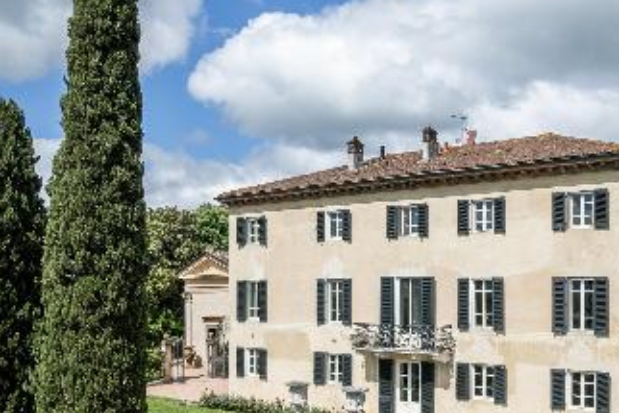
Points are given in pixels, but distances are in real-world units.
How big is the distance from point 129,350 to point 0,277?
3.27m

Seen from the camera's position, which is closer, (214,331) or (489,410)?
(489,410)

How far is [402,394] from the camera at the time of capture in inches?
1071

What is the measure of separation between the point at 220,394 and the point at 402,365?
985 cm

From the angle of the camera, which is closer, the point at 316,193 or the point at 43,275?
the point at 43,275

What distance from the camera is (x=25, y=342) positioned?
15917 mm

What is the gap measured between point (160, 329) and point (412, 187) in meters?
23.1

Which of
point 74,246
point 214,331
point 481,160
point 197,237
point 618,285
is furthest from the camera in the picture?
point 197,237

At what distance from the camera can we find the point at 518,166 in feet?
78.6

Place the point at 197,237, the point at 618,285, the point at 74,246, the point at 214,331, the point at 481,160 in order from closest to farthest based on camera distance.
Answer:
1. the point at 74,246
2. the point at 618,285
3. the point at 481,160
4. the point at 214,331
5. the point at 197,237

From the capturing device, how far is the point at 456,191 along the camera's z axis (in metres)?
26.1

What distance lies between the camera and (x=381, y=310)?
27.9 metres

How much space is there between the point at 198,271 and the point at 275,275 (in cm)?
1037

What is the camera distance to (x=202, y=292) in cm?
4181

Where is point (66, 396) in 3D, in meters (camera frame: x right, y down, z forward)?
(-4.37, 3.47, 14.26)

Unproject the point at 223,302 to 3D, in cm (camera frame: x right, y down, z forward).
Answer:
(-447, 513, 4087)

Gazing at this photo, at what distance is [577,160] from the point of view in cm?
2269

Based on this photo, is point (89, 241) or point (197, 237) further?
point (197, 237)

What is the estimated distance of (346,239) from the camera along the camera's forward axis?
29384mm

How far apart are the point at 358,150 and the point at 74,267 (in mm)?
18360

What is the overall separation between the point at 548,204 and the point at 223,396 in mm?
16328

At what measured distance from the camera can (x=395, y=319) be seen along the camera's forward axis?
27503mm

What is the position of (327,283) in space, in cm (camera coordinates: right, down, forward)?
(74, 304, 2987)
